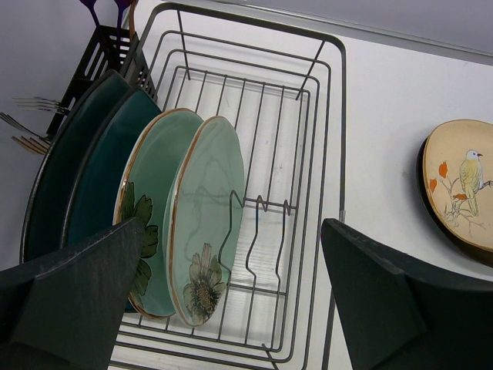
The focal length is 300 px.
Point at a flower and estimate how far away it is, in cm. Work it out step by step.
Pixel: (202, 293)
Edge pixels: (194, 325), (213, 256)
Size in pixels = √((213 − 194)² + (325 − 256)²) = 72 px
True size ≈ 6.4 cm
Depth = focal length × true size / size in pixels = 300 × 6.4 / 72 = 26.7 cm
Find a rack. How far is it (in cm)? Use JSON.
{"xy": [273, 92], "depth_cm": 48.2}
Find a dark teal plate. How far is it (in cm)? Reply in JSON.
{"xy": [57, 173], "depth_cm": 20.2}
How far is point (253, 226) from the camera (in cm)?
40.3
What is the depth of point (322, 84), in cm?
49.8
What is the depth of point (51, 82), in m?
0.386
